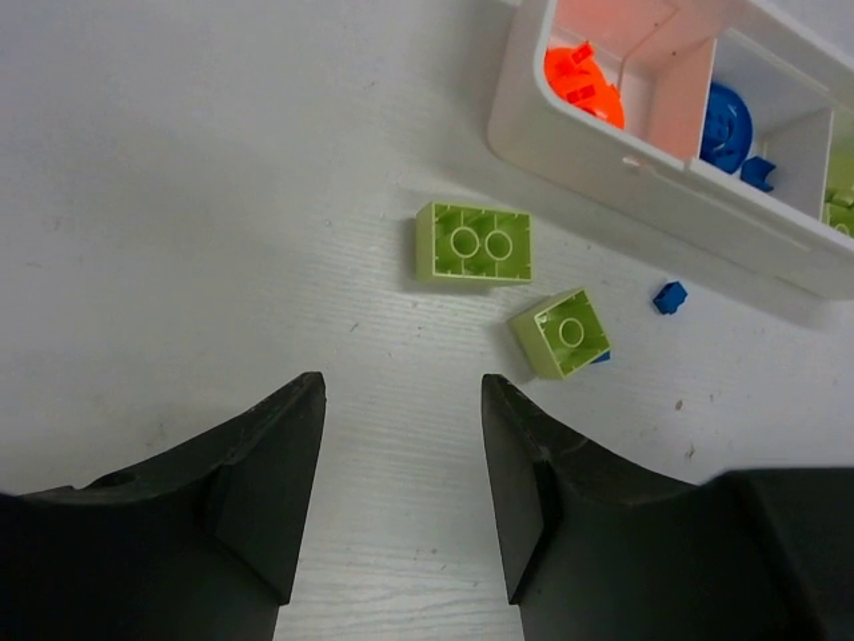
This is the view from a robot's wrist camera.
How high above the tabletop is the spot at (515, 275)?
0.021m
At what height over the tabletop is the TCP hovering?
0.074m
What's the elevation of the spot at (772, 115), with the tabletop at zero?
0.023m
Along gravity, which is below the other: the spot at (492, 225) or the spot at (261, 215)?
the spot at (261, 215)
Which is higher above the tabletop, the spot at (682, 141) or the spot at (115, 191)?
the spot at (682, 141)
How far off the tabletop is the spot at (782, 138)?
0.018m
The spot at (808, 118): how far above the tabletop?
0.032m
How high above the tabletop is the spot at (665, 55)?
0.021m
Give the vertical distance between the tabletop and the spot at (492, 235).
0.020m
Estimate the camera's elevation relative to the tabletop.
0.217m
